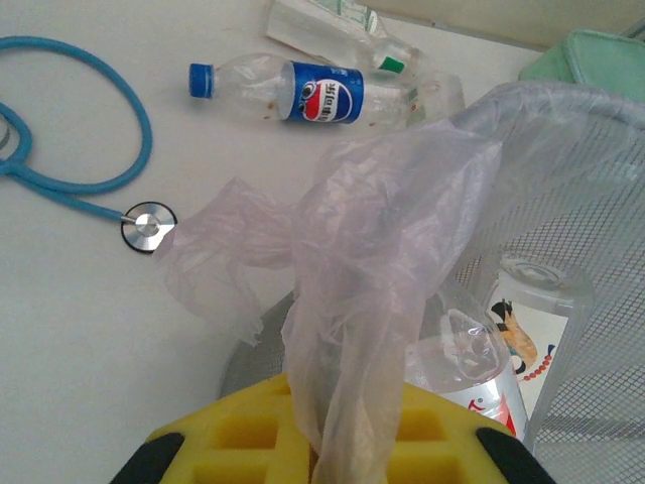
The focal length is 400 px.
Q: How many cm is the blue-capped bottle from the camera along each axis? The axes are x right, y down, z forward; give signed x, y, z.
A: (-5.9, -14.7, 37.5)
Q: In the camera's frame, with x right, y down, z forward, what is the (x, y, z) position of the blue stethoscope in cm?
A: (-15.0, -1.7, 34.1)
